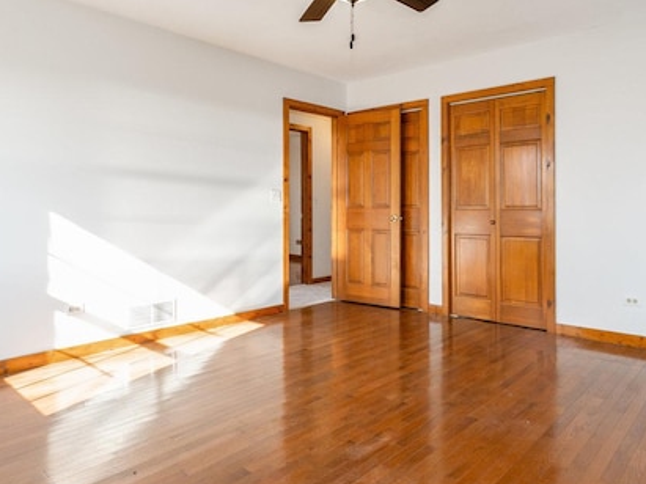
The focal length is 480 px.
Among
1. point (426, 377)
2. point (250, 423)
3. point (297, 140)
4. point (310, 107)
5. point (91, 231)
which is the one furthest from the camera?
point (297, 140)

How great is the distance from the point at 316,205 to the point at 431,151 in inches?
104

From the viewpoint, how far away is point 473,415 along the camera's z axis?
258 centimetres

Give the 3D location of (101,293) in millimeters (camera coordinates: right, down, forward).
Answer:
(-1729, 389, 3874)

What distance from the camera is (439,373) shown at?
10.7ft

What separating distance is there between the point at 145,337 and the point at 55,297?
794 mm

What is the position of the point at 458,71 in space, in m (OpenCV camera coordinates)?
(1.41, -1.78, 4.76)

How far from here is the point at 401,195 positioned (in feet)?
17.5

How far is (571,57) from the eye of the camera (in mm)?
3996

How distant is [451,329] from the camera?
446cm

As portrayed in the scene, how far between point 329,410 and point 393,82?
3.93 meters

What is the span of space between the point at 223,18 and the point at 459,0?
1873mm

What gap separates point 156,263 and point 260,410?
1.96 meters

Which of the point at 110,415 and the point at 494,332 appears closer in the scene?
the point at 110,415

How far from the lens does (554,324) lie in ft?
13.9

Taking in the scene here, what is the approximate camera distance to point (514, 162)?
14.5 ft

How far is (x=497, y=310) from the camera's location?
4.65 meters

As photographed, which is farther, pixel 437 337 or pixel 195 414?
pixel 437 337

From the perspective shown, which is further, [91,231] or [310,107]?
[310,107]

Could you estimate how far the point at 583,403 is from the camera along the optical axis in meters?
2.72

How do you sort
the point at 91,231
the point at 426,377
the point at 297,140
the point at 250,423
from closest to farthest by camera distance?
1. the point at 250,423
2. the point at 426,377
3. the point at 91,231
4. the point at 297,140

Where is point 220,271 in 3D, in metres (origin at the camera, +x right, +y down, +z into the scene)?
(-0.97, 0.27, 4.68)

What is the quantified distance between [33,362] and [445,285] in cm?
367
